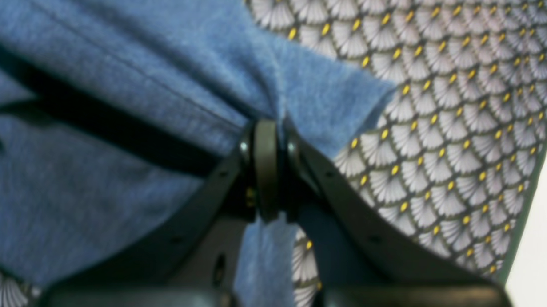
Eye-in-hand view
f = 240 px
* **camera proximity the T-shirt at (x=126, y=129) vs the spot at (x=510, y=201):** the T-shirt at (x=126, y=129)
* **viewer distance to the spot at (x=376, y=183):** 178mm
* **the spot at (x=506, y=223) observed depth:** 213mm
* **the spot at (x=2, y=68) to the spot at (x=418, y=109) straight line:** 251mm
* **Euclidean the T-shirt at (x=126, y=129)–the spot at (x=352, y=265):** 120mm
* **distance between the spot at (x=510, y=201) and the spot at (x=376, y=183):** 147mm
